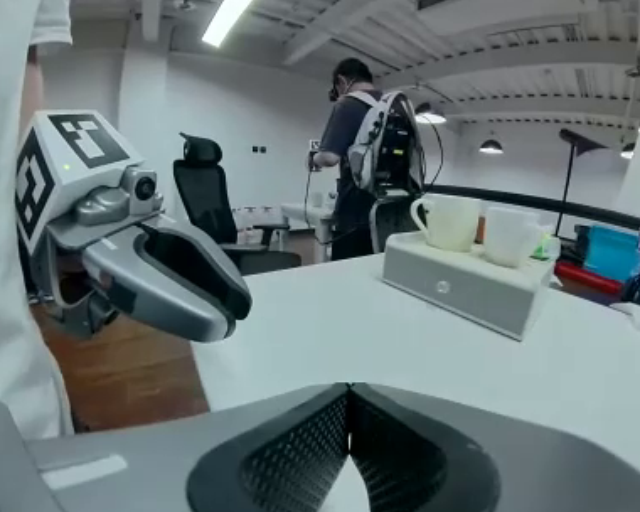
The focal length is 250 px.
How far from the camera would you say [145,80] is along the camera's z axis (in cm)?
242.9

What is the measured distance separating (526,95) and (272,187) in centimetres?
486.7

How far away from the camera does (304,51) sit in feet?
9.63

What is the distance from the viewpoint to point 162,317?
14.2 centimetres

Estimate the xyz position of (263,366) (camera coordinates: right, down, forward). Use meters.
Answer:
(-0.055, 0.104, 0.229)

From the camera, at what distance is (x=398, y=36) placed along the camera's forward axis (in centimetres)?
266.0

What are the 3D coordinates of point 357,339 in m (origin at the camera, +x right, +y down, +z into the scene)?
(0.042, 0.094, 0.276)

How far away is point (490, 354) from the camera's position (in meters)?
0.23

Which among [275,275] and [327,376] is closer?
[327,376]

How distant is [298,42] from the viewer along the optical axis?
2877mm

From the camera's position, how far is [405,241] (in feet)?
1.36

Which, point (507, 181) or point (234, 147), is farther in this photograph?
point (507, 181)

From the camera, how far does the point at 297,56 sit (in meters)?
3.08

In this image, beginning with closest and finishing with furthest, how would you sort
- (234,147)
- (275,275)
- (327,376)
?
(327,376) → (275,275) → (234,147)

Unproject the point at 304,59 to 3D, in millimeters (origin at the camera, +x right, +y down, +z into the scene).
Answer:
(-316, -3097, 3474)

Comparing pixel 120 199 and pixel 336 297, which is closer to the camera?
pixel 120 199

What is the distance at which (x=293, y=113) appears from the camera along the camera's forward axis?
3.77 metres

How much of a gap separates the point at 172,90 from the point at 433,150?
4878 mm

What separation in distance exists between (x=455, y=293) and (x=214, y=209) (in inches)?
55.39

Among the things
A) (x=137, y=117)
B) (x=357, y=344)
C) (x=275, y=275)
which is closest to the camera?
(x=357, y=344)

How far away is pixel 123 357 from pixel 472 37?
4.68m

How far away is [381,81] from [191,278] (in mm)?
5065

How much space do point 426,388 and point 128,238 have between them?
264 mm
